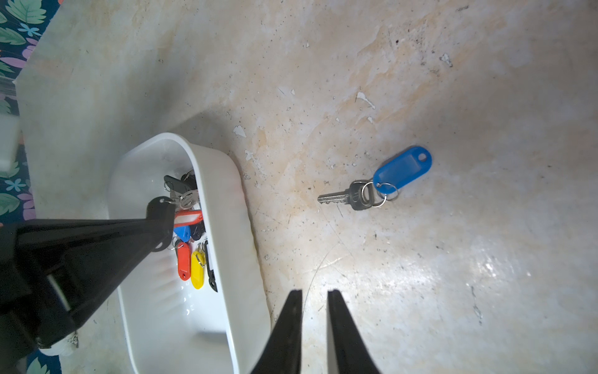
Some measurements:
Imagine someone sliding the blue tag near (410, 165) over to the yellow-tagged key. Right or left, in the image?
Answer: Left.
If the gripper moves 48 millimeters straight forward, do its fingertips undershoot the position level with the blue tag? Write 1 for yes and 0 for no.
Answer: 1
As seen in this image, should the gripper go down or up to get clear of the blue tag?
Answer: Down.
